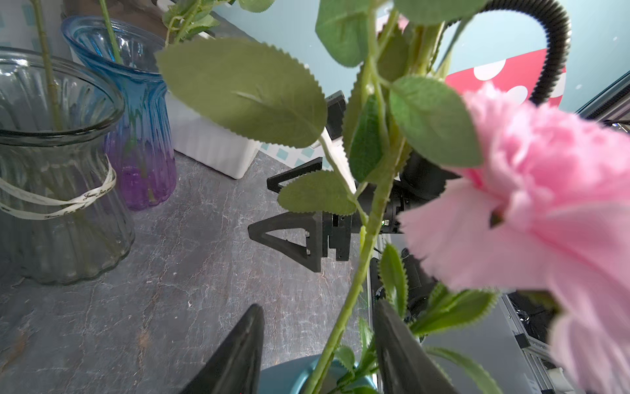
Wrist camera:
The distance from the camera to pixel (500, 342) is 57 cm.
Checking pixel (115, 48) against pixel (89, 90), the farther from the camera turns out to be pixel (115, 48).
The real-world distance between pixel (112, 174) and pixel (115, 48) is approximately 14 cm.
Seen from the camera, pixel (112, 174) lies at a depth of 22 cm.
distance from pixel (500, 342) to pixel (209, 159) is roughly 83 cm
A straight line from pixel (315, 267) to pixel (99, 276) would be 28 cm long.
